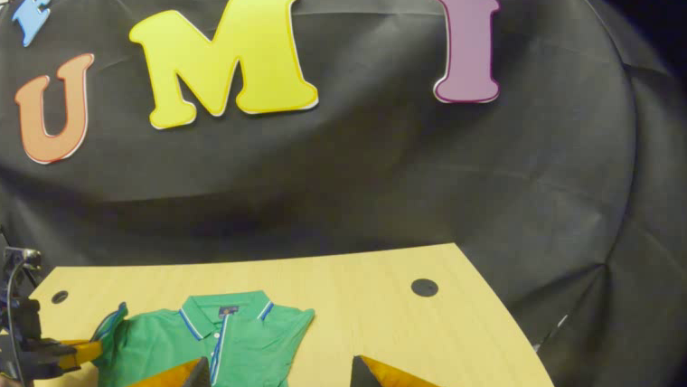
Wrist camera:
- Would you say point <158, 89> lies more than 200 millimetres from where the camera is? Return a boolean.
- True
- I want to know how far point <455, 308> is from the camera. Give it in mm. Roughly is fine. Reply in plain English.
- The depth is 459 millimetres.
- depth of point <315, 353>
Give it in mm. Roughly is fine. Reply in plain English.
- Depth: 366 millimetres.
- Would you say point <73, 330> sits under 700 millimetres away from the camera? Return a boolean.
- True
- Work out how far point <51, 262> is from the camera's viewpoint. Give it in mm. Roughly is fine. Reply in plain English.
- Maybe 561 millimetres.
